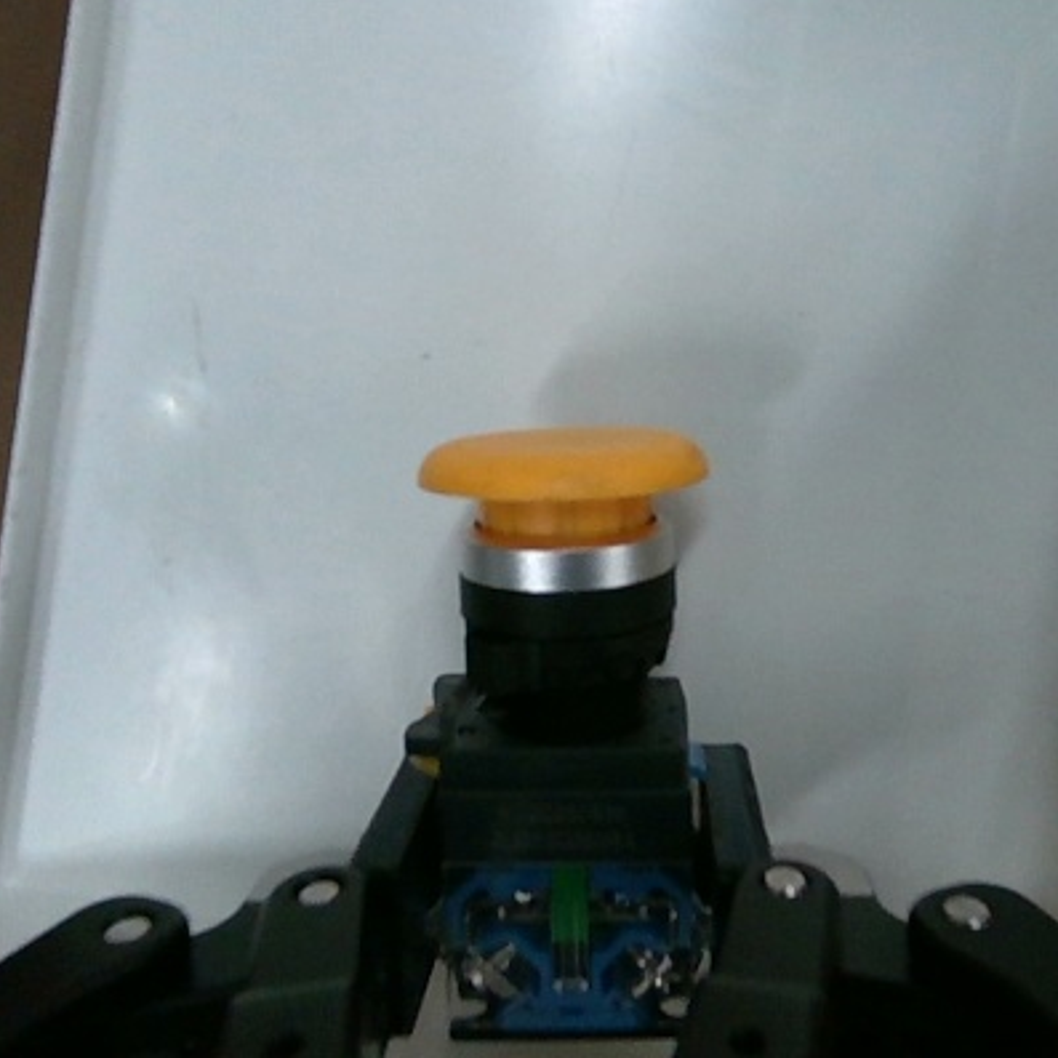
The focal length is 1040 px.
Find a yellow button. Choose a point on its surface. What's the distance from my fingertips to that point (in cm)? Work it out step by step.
Where the fingertips would meet: pixel (575, 798), depth ≈ 16.4 cm
Yellow button: pixel (550, 486), depth ≈ 13.2 cm
Forward = object depth − fingertip depth = 13.2 − 16.4 = -3.2 cm
Right of the fingertips ≈ -0.1 cm
Down from the fingertips ≈ -5.2 cm
Total distance = √(forward² + right² + down²) = √((-3.2)² + (-0.1)² + (-5.2)²) = 6.1 cm
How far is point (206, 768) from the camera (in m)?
0.181
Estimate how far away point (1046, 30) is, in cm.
16.4
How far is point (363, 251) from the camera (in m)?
0.171
